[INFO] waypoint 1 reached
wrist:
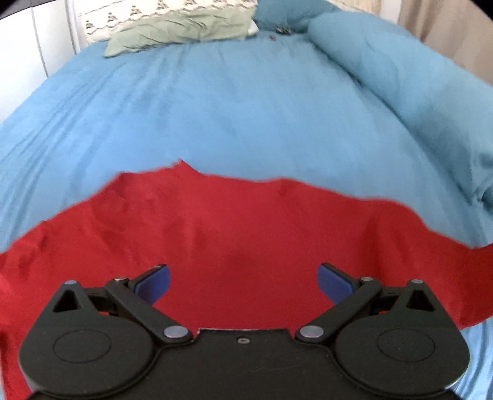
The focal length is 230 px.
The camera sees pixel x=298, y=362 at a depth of 49 millimeters.
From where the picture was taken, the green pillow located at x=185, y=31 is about 628 millimeters away.
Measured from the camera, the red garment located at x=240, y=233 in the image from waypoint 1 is 201 millimeters away.
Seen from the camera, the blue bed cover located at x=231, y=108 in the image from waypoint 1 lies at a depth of 331 millimeters.
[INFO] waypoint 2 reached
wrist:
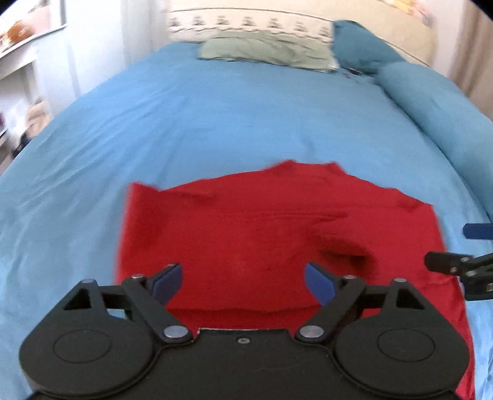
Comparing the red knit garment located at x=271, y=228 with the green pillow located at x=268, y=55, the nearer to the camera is the red knit garment.
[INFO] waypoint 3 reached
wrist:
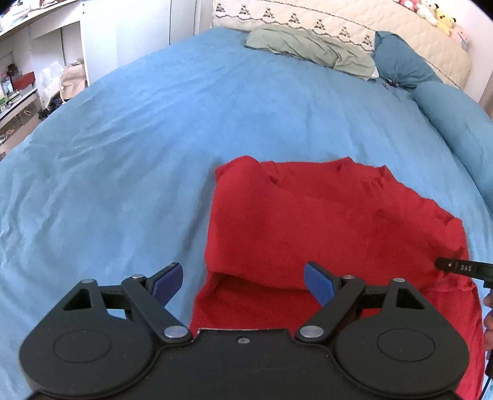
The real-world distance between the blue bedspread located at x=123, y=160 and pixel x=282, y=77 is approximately 527 millimeters.
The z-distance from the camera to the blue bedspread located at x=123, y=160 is 304 millimeters.
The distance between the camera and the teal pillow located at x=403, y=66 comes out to 812 millimeters.
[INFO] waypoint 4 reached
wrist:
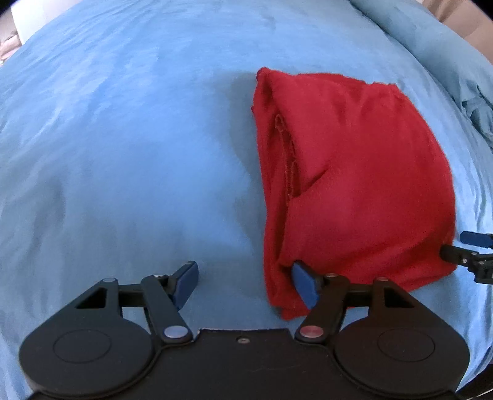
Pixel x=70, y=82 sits 193 millimeters from the camera.
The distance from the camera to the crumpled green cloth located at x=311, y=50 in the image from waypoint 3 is 791 millimeters.
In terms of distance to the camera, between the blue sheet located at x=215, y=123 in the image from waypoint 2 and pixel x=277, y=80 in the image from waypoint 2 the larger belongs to pixel x=277, y=80 in the image from waypoint 2.
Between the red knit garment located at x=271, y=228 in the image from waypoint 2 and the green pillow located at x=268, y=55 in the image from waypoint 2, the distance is 896 millimeters.
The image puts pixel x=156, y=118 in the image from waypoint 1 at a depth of 316 millimeters.
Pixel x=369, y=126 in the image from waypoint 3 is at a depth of 481 millimeters.
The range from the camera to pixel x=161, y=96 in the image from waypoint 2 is 522 millimeters.
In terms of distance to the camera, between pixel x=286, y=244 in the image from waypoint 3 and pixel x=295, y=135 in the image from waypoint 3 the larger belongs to pixel x=295, y=135 in the image from waypoint 3.
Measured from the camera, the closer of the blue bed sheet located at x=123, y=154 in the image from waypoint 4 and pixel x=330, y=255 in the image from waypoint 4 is pixel x=330, y=255 in the image from waypoint 4.
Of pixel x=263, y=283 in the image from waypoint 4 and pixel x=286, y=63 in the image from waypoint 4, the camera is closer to pixel x=263, y=283 in the image from waypoint 4.
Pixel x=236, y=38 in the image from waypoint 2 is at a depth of 803 millimeters.
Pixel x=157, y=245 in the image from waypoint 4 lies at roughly 145 millimeters from the camera.
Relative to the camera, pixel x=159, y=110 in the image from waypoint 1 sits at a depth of 331 millimeters.
